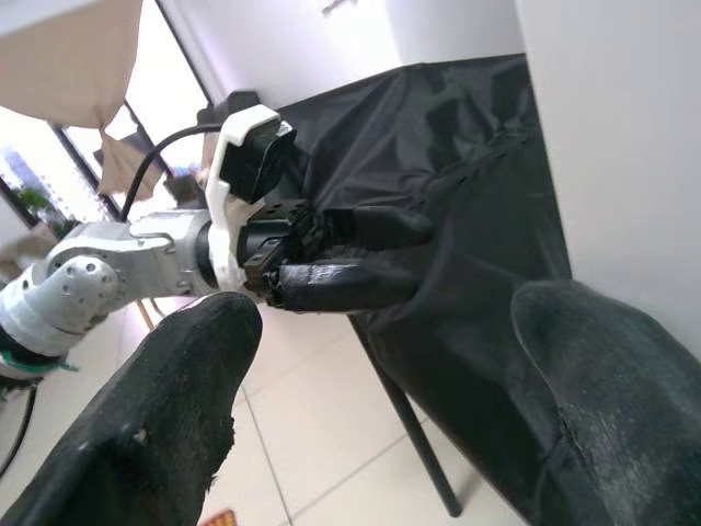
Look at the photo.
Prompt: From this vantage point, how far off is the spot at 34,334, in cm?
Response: Around 27.2 cm

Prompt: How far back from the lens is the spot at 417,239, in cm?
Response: Around 26.4 cm

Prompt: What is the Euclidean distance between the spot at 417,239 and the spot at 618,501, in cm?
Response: Around 20.2 cm

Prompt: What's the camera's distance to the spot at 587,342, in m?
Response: Around 0.076 m

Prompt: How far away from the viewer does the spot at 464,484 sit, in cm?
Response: Around 90.7 cm

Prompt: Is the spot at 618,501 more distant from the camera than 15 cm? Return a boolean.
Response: False

